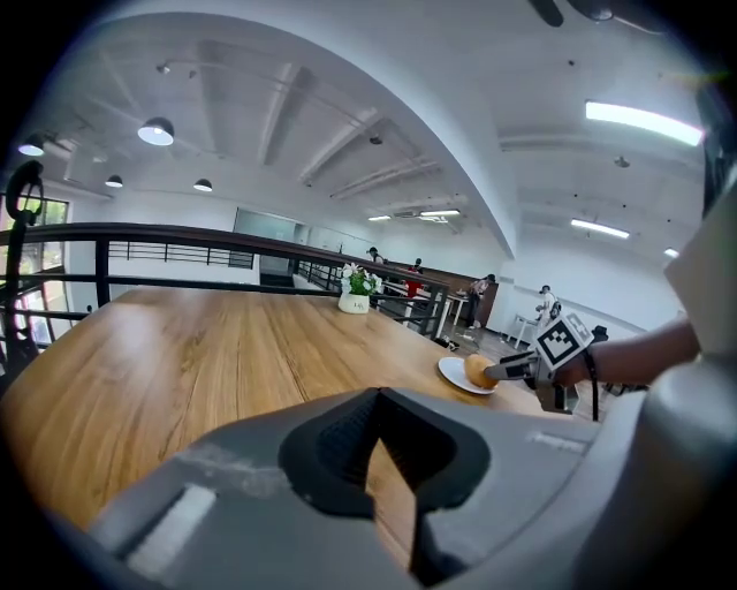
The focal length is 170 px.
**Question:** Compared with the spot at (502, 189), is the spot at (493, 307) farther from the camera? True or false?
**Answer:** True

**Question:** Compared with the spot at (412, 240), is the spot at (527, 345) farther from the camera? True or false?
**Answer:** False

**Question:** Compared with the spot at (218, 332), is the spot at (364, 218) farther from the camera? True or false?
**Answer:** True

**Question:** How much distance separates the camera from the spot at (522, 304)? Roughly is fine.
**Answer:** 3.7 metres

